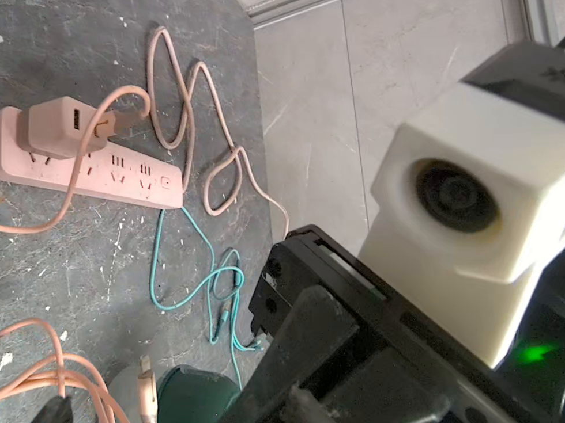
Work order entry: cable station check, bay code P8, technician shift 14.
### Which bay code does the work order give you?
The work order gives bay code P8.

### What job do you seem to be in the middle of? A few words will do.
Possibly handling or plugging in cables

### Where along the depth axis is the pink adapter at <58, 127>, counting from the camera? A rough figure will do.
0.21 m

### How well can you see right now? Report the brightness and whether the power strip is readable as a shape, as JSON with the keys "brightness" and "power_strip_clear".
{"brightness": "well lit", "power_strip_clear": true}

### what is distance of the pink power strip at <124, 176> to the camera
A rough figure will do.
0.32 m

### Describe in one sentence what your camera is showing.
A pink power strip with an adapter plugged in lies on a worn dark grey surface among pink and teal cables, with black and white gripper parts close to the camera on the right.

